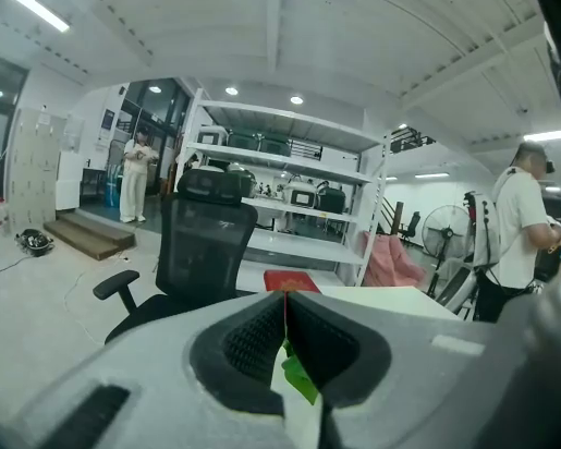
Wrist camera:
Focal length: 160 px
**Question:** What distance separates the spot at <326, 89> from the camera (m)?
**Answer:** It's roughly 1.779 m from the lens.

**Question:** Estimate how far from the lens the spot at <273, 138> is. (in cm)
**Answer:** 144.5 cm from the camera.

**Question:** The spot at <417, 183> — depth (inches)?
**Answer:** About 174.0 in.

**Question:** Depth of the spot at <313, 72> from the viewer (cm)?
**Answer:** I'd say 167.9 cm.

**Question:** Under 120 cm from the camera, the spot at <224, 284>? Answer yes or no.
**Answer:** yes

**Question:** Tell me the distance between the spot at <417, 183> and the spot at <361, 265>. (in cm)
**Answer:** It's about 497.7 cm.

